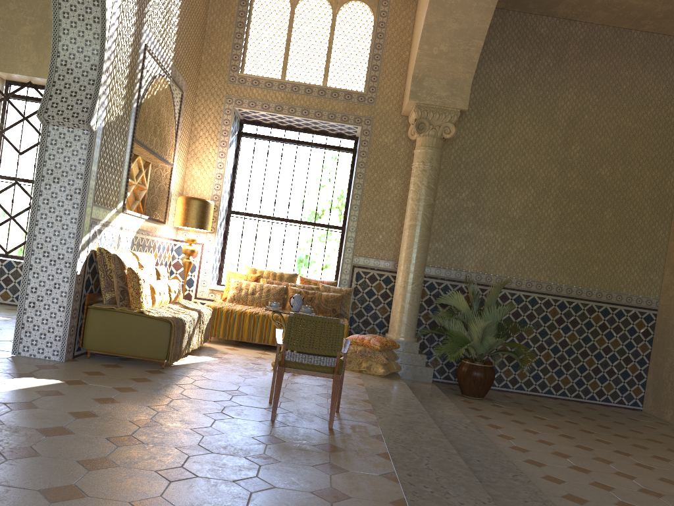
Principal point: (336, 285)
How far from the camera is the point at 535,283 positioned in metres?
13.0

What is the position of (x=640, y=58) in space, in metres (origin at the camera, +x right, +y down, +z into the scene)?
(6.73, -5.03, 12.92)

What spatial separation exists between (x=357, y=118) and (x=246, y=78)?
257 cm

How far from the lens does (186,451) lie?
197 inches

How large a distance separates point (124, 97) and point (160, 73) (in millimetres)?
1763

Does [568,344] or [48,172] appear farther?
[568,344]

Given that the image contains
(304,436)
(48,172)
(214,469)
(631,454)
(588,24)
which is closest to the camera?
(214,469)

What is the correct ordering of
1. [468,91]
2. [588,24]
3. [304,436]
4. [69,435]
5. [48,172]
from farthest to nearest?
1. [588,24]
2. [468,91]
3. [48,172]
4. [304,436]
5. [69,435]

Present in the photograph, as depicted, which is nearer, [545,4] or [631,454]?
[631,454]

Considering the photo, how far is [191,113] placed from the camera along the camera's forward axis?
41.3 feet

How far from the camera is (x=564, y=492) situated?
6.55 m

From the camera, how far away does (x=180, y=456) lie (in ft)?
15.9

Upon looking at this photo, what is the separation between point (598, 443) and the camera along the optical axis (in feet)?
30.3

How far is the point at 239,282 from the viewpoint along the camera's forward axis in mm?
12122

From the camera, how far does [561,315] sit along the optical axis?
13001mm

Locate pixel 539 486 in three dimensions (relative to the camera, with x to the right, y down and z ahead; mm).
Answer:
(2306, 2287, 6639)

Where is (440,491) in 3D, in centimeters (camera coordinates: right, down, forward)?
(87, 174, 494)

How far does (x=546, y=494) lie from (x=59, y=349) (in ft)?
20.8

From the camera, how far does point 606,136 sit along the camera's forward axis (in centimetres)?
1294

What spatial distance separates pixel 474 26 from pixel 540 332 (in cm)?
654

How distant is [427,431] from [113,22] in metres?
6.75

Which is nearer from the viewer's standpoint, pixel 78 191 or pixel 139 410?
pixel 139 410

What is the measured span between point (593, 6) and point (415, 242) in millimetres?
6199
